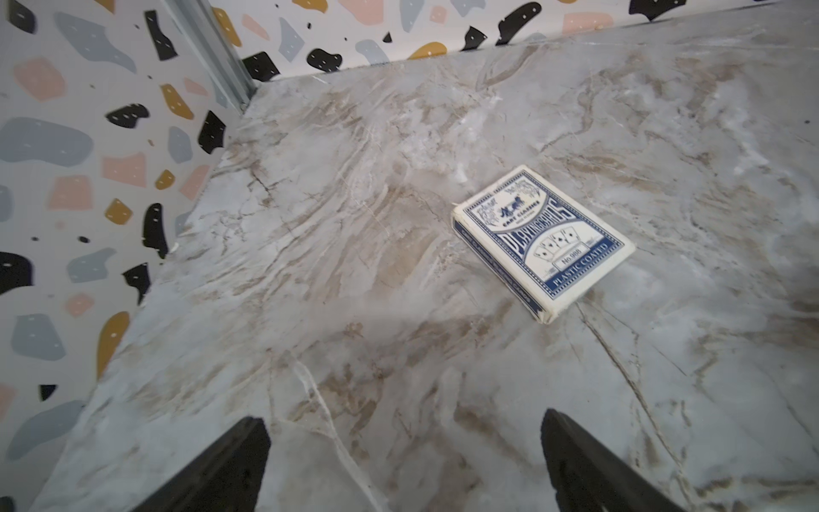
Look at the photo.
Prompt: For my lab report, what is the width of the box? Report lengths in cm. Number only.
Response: 8.8

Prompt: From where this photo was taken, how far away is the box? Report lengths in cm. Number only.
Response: 17.4

